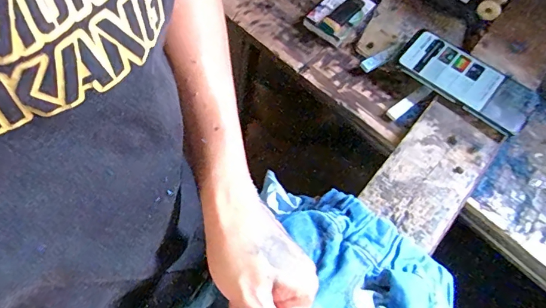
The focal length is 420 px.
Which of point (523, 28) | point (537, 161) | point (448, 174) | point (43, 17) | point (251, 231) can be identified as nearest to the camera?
point (43, 17)

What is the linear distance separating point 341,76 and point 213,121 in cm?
29.2

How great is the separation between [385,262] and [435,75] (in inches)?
10.26

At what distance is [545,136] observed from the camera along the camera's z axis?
0.567 meters

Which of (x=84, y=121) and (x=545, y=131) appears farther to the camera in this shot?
(x=545, y=131)

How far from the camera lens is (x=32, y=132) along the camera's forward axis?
19.2cm

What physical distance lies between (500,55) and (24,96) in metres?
0.577

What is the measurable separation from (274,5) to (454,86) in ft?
0.894

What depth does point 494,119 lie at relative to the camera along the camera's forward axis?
524mm

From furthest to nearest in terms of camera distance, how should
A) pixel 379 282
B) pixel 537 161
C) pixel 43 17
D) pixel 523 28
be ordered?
pixel 523 28
pixel 537 161
pixel 379 282
pixel 43 17

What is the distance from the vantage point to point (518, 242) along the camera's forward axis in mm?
506

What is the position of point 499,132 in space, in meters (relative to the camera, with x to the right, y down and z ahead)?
(0.267, -0.026, 0.520)

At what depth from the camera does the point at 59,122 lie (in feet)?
0.653

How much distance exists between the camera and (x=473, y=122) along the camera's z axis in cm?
52.6

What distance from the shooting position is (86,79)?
190 millimetres

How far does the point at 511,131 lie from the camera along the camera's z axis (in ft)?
1.702

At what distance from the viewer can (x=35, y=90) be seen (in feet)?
0.563

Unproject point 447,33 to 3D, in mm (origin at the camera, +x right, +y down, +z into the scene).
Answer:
(247, -172, 615)

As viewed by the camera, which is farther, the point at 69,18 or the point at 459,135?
the point at 459,135

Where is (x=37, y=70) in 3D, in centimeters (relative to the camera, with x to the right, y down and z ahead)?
(-9.4, -3.3, 16.3)

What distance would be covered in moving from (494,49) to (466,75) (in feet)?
0.242

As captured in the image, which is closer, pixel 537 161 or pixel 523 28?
pixel 537 161

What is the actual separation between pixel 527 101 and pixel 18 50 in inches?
21.96
